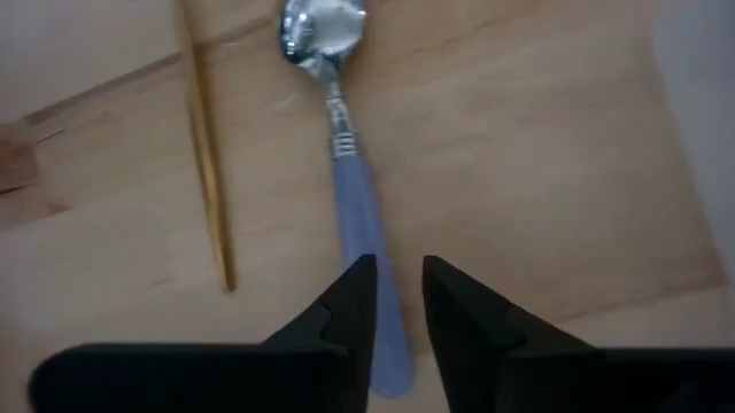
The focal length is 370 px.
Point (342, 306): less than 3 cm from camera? No.
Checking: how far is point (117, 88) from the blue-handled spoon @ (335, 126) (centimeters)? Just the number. 9.7
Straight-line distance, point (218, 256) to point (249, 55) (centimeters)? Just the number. 7.9
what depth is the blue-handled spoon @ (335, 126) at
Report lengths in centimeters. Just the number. 13.5
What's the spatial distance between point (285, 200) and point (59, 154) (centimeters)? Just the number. 10.5
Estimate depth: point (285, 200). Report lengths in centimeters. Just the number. 14.2
